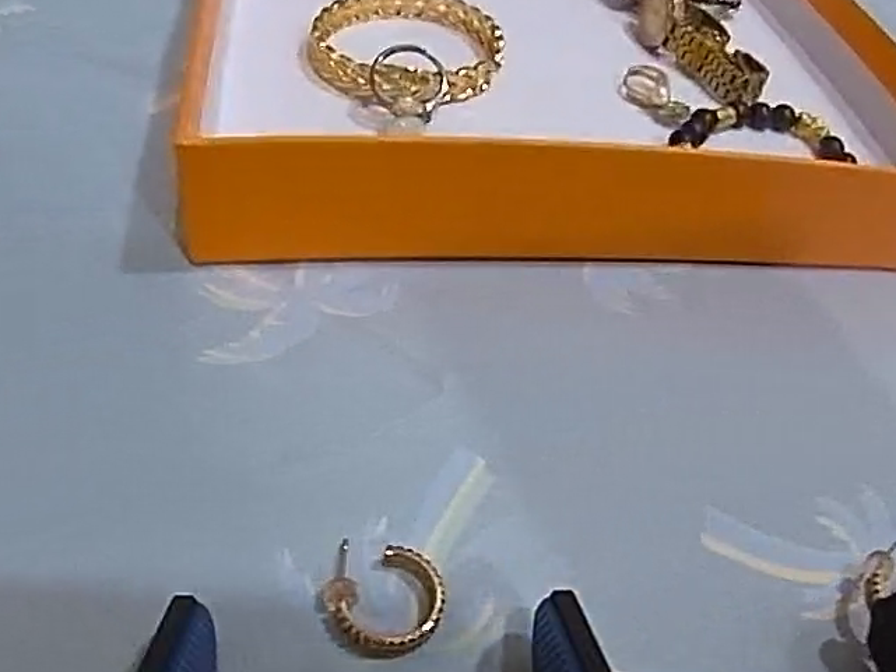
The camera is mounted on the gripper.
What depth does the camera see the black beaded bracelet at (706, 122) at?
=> 8.6 in
